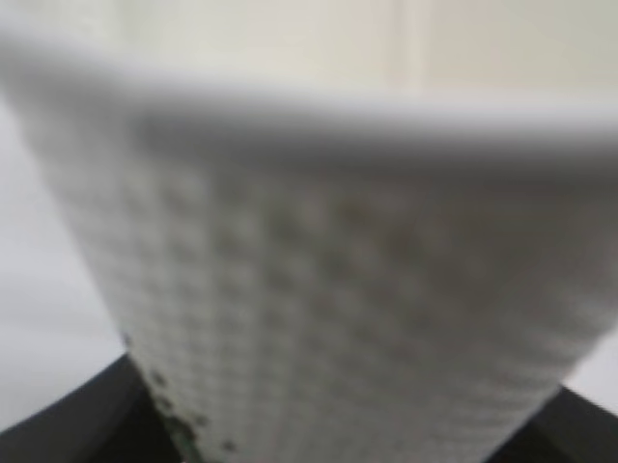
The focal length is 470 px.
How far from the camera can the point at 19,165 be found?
1.036 ft

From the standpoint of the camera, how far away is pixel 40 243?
265 mm

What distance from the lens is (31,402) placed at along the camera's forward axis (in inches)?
7.80

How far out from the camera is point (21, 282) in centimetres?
24.4

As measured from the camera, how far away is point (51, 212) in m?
0.284

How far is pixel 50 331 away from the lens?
0.224m

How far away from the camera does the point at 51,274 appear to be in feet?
0.818

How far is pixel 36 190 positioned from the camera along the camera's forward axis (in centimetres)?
29.9

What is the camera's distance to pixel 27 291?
24.0 centimetres
